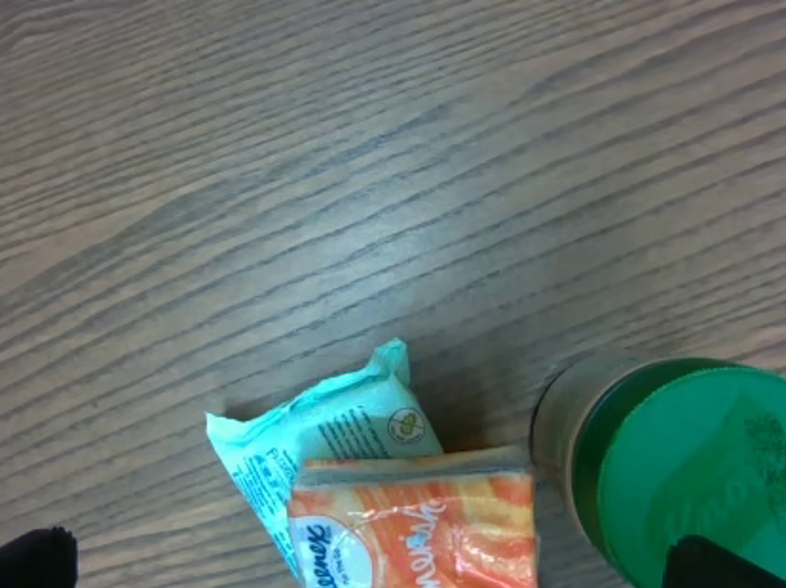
Q1. To set a block down between the green cap near 729,465 and the pale teal packet near 354,418 in the image, which side of the green cap near 729,465 should it go on, right or left?
1: right
2: left
A1. 2

Q2. Which side of the green cap near 729,465 is its far side from the gripper, right or left, as the camera sees it?
1: left
2: right
A2. 2

